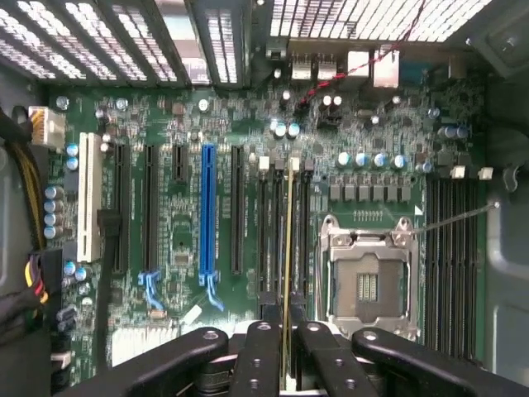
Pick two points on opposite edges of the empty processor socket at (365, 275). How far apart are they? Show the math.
Real span: about 6.8 cm
Edges: (327, 275), (417, 277)
Span in pixels = sqrt((417 - 327)^2 + (277 - 275)^2) = 90 px
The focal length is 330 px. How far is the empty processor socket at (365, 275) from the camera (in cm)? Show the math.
Distance from the camera = focal length * real span / span in pixels = 330 * 6.8 / 90 = 24.9 cm
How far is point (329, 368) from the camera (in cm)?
8.2
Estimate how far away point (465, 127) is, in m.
0.243
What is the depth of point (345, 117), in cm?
24.1
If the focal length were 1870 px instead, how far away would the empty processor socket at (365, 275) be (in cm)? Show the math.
Distance from the camera = focal length * real span / span in pixels = 1870 * 6.8 / 90 = 141.3 cm
